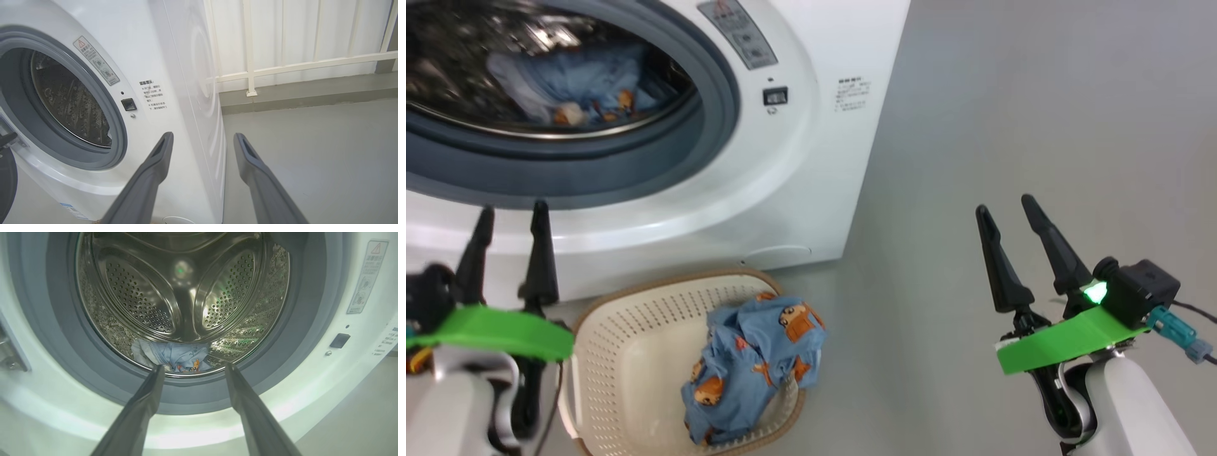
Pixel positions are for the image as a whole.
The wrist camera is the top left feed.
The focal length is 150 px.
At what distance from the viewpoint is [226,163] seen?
696 mm

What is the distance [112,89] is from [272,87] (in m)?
1.09

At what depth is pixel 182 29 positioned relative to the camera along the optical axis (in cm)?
25.5

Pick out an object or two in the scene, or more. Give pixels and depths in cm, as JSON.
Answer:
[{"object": "white railing", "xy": [280, 69], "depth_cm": 91.5}]

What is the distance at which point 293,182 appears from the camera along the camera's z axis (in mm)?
547

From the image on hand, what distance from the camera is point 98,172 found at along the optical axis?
1.318ft

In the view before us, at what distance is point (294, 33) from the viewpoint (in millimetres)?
860

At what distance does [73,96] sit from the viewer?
55.4 centimetres

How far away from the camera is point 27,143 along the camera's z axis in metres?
0.39

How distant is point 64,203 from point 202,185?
1.784 ft

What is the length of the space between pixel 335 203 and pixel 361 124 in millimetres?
497

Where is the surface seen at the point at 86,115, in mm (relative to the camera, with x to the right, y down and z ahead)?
(-422, 11, 574)

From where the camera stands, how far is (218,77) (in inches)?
38.51

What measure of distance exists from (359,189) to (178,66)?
0.68 m

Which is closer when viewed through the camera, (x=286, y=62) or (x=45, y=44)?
(x=45, y=44)

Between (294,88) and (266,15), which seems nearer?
(266,15)

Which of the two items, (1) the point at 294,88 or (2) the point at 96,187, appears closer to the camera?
(2) the point at 96,187

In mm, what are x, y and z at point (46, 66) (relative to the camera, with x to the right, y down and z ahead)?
(-426, -132, 413)
